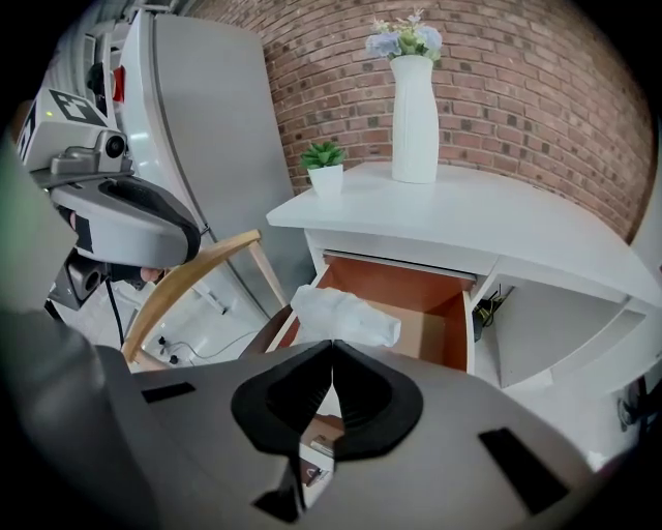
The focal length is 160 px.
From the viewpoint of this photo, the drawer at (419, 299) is 30.4 centimetres away.
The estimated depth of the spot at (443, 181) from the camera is 26.9 centimetres.
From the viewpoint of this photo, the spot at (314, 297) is 13.8 centimetres away.
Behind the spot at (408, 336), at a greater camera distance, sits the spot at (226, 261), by 20.7 centimetres.
